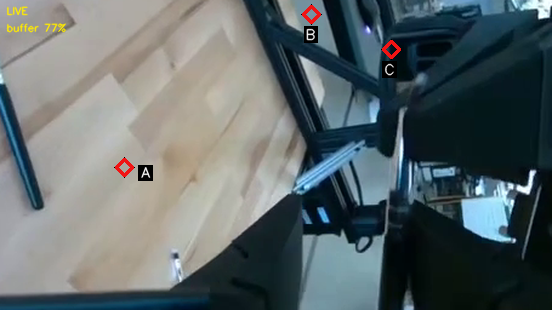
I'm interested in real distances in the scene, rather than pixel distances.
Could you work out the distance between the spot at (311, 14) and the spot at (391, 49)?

0.758 m

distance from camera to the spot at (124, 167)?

0.348 m

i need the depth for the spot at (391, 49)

0.186 m

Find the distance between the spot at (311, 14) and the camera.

0.893 m

